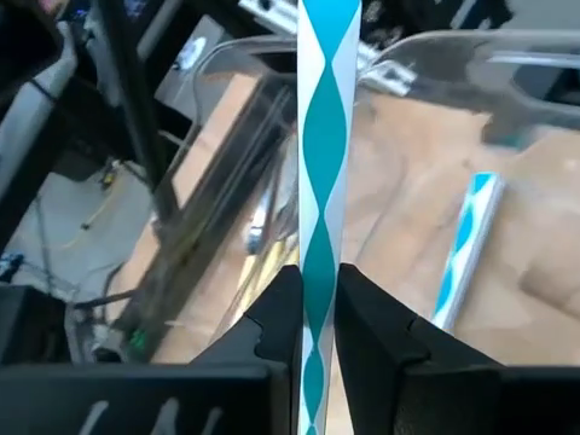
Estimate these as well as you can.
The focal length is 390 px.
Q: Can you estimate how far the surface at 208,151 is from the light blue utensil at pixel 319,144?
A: 34.4 centimetres.
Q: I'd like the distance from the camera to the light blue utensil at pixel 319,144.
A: 9.4 centimetres.
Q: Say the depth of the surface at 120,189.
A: 322.2 centimetres.
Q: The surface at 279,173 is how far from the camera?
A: 35.4 centimetres.
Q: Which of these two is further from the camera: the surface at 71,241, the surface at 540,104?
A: The surface at 71,241.
